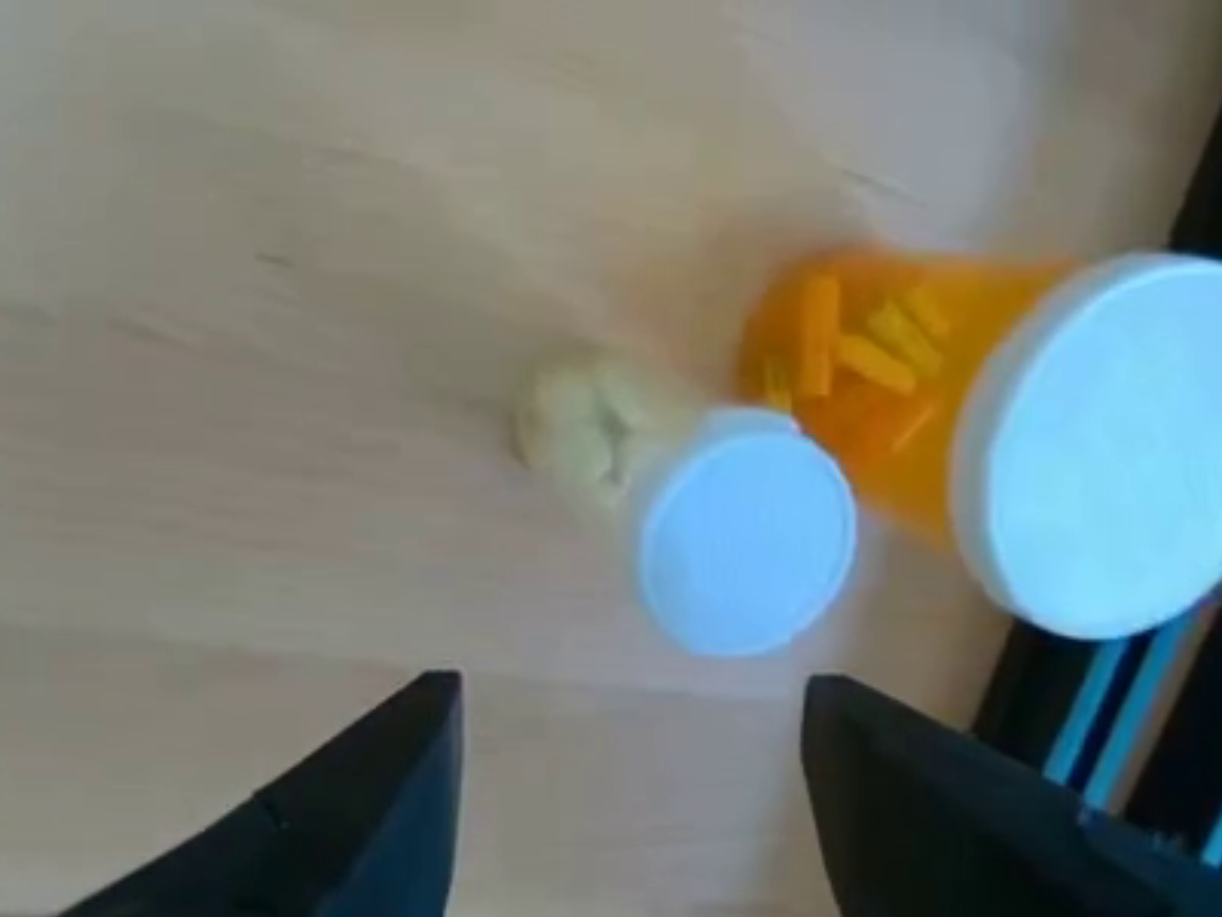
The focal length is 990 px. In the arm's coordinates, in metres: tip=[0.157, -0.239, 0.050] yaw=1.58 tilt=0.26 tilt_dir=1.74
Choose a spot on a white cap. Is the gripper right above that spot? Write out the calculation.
White cap: pixel (746, 533)
Going straight down, the gripper lands at: (513, 550)
Gap right in the picture ≈ 0.016 m
Gap up in the picture ≈ 0.017 m
Picture right, in the arm's axes = (cos(yaw), sin(yaw)) = (cos(1.58), sin(1.58)) = (-0.009, 1.000)
Picture up, in the arm's axes = (-sin(yaw), cos(yaw)) = (-1.000, -0.009)
Move = gap right · picture right + gap up · picture up = 0.016 · (-0.009, 1.000) + 0.017 · (-1.000, -0.009) = (-0.017, 0.016) m
Goal = tip + move = (0.157, -0.239) + (-0.017, 0.016) = (0.140, -0.223) m
Length of the move = √((-0.017)² + 0.016²) = 0.023 m
Lined up (within 0.02 m)? 0.023 ≥ 0.02, so no
